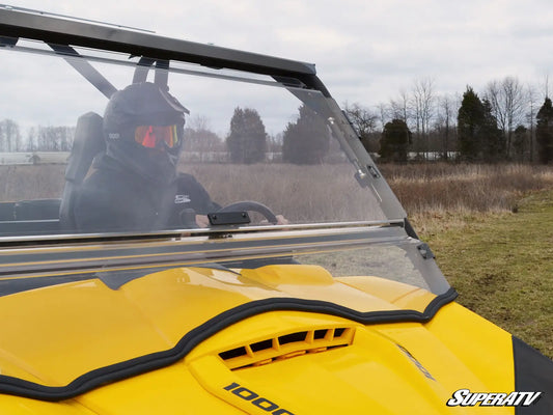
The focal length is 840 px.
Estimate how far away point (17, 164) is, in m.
2.560
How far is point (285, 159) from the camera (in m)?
3.045
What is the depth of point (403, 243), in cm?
307.2
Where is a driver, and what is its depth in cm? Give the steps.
Location: (141, 168)
Endpoints: (136, 229), (148, 83)
Size in the image = sqrt((148 - 136)**2 + (229 - 83)**2) = 146 px
Physical size ~ 47.4 cm
Depth = focal length * physical size / size in the image = 840 * 47.4 / 146 = 272.7 cm
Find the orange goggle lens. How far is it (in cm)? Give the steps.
Location: (157, 136)
Endpoints: (135, 135), (177, 136)
Size in the image = sqrt((177 - 135)**2 + (136 - 135)**2) = 42 px
Physical size ~ 13.9 cm
Depth = focal length * physical size / size in the image = 840 * 13.9 / 42 = 278.0 cm
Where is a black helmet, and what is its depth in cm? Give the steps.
Location: (145, 130)
Endpoints: (132, 84), (160, 181)
Size in the image = sqrt((160 - 132)**2 + (181 - 84)**2) = 101 px
Physical size ~ 32.8 cm
Depth = focal length * physical size / size in the image = 840 * 32.8 / 101 = 272.8 cm
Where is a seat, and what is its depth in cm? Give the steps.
Location: (80, 163)
Endpoints: (62, 229), (94, 112)
Size in the image = sqrt((94 - 62)**2 + (229 - 112)**2) = 121 px
Physical size ~ 38.5 cm
Depth = focal length * physical size / size in the image = 840 * 38.5 / 121 = 267.3 cm
